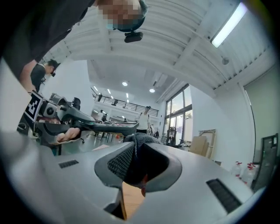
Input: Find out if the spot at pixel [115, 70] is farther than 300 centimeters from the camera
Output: yes
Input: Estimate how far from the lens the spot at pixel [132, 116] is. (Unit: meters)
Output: 6.56 meters
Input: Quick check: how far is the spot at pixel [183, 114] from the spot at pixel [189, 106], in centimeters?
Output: 61 centimeters
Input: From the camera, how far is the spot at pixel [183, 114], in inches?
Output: 143 inches
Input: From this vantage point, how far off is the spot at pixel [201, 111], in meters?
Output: 2.16 meters
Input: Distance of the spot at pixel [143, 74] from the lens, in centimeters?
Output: 502 centimeters
